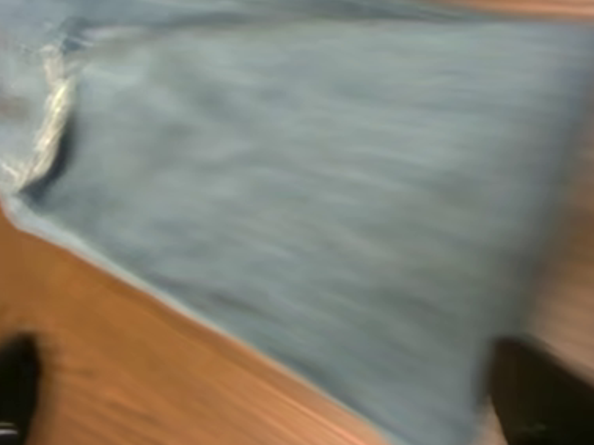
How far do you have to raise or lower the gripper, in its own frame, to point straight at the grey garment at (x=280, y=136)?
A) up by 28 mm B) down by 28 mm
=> B)
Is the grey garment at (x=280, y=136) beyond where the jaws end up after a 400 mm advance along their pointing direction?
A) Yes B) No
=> B)
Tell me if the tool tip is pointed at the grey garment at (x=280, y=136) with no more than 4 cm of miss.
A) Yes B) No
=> A)
